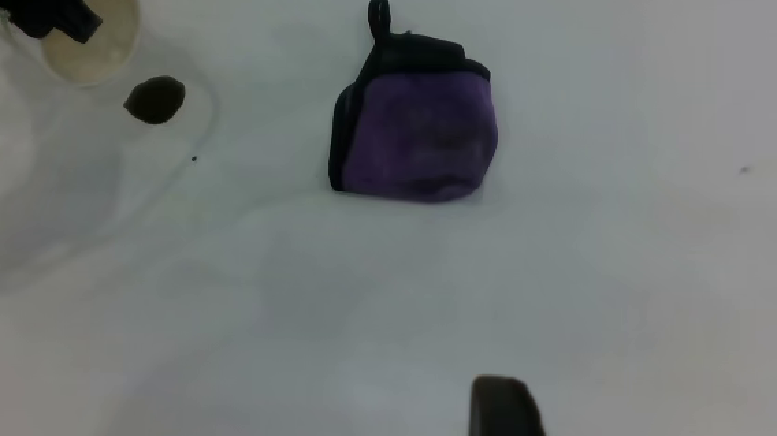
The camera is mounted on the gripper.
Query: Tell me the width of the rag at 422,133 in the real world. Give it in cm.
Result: It's about 11.3 centimetres across.
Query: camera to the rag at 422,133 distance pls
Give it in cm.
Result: The depth is 56.0 centimetres.
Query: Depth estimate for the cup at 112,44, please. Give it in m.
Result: Its depth is about 0.613 metres.
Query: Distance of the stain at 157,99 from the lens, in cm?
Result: That's 61.9 centimetres.
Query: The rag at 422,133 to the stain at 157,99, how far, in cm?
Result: About 20.1 centimetres apart.
